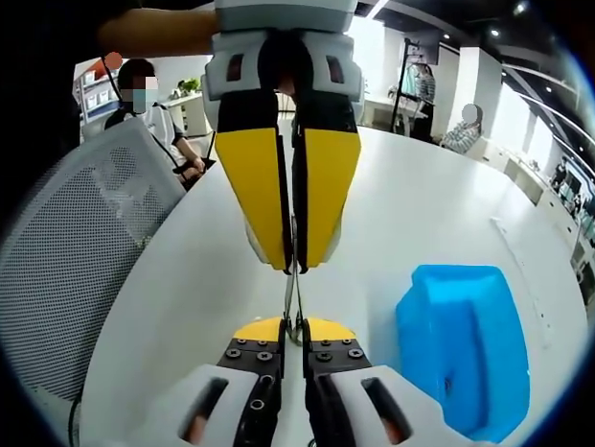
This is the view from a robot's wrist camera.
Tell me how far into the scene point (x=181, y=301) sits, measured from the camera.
roughly 15 cm
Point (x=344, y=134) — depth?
roughly 6 cm
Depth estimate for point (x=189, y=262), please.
roughly 19 cm
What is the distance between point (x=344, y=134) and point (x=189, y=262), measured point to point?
roughly 19 cm
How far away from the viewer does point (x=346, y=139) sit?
roughly 6 cm
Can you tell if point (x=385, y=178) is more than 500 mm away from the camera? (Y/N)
N
